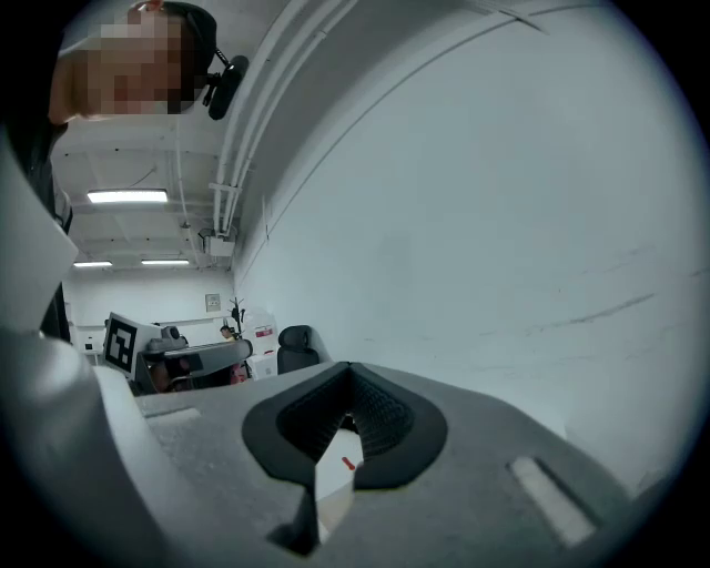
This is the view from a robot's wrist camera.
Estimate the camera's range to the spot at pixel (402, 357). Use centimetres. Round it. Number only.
59
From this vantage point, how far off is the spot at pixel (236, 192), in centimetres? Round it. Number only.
160
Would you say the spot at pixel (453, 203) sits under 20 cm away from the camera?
No.
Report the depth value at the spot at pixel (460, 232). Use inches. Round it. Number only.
17
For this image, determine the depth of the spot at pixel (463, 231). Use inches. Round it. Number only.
17
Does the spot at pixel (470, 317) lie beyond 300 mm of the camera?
Yes.
